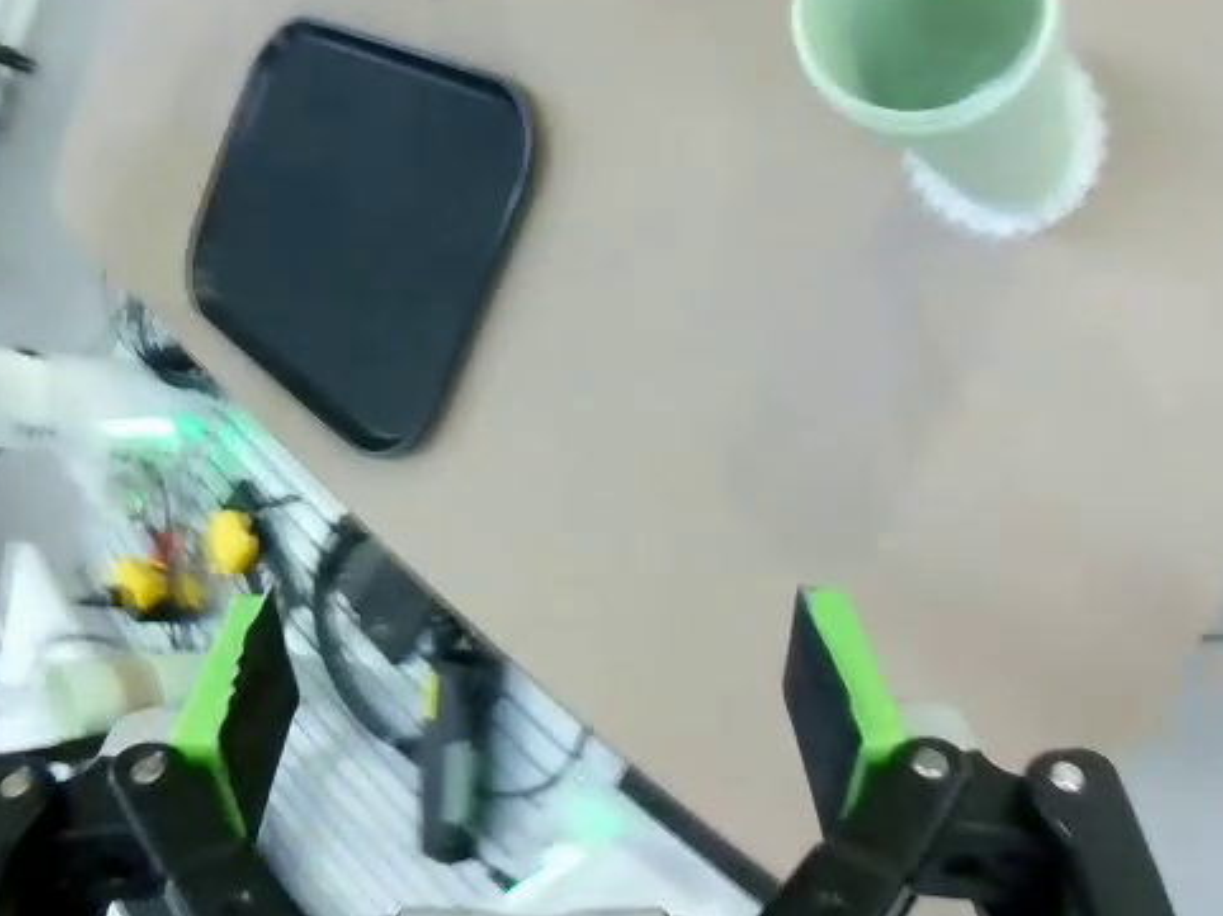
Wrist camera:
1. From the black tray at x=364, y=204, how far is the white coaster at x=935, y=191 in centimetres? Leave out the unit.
39.3
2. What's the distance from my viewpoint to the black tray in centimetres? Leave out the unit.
64.2
